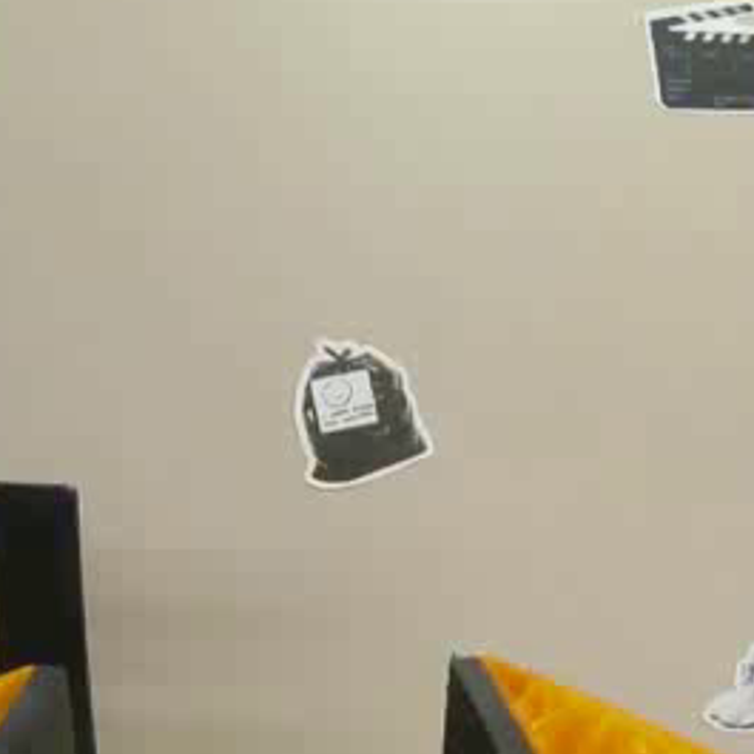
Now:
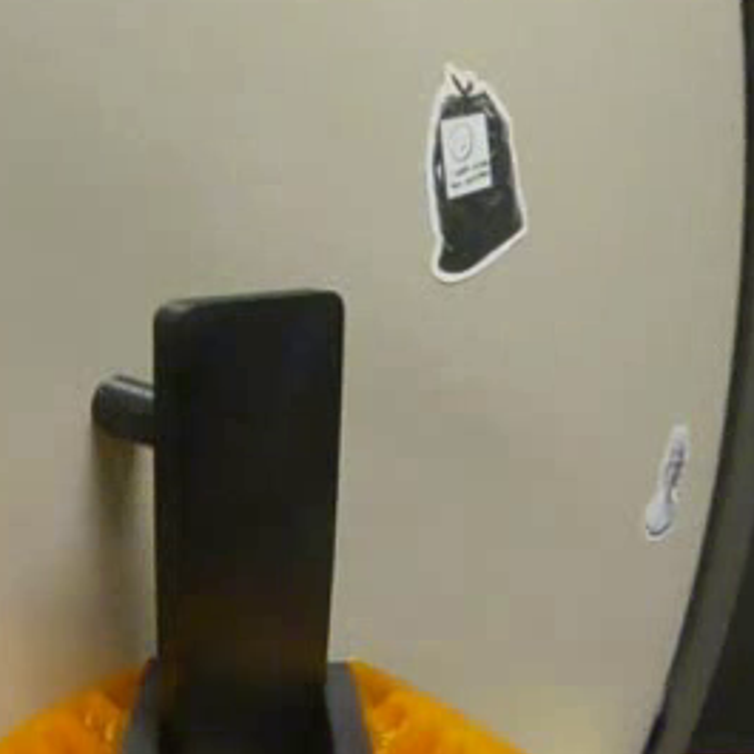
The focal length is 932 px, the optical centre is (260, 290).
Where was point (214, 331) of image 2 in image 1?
moved
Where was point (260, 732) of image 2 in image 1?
moved
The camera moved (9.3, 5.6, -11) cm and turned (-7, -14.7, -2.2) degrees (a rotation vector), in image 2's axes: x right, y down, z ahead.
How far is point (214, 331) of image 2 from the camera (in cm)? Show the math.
In image 1: it moved, so can't triangulate
Depth by eye ≈ 10.9 cm
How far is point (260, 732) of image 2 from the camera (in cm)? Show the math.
In image 1: it moved, so can't triangulate
Depth by eye ≈ 12.0 cm
